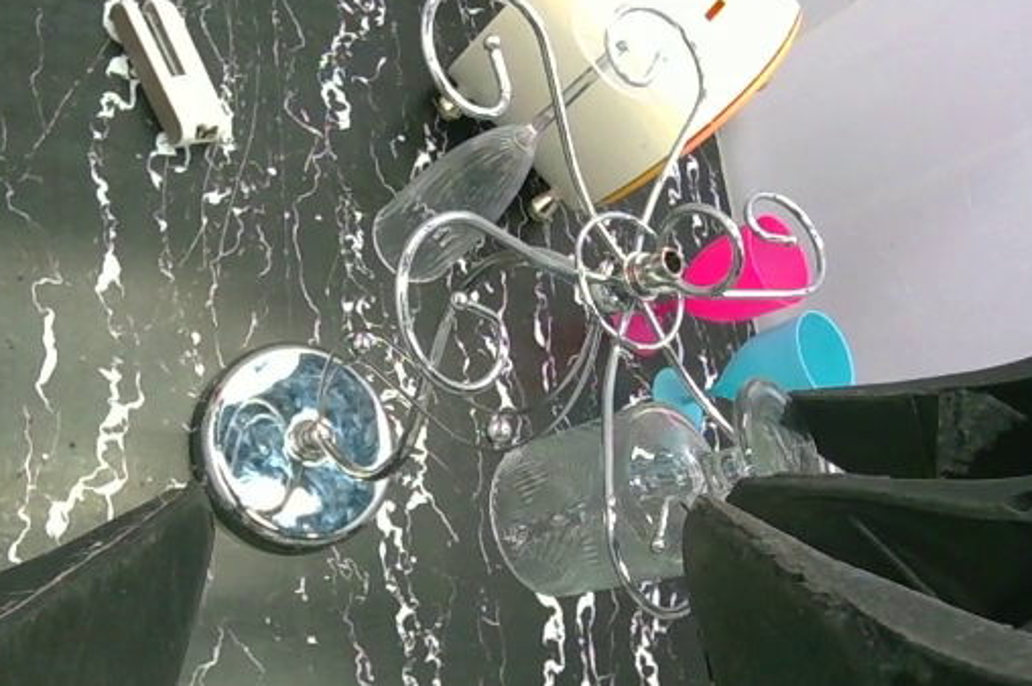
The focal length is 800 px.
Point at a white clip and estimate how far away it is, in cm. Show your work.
Position in the image: (149, 27)
Edge pixels: (133, 1), (203, 141)
Apparent size = √((203 − 133)² + (141 − 1)²) = 157 px
Physical size ≈ 10.2 cm
Distance = focal length × physical size ÷ apparent size = 800 × 10.2 ÷ 157 = 52.0 cm
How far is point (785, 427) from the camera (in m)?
0.288
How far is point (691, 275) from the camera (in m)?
0.724
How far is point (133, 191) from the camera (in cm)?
53.7
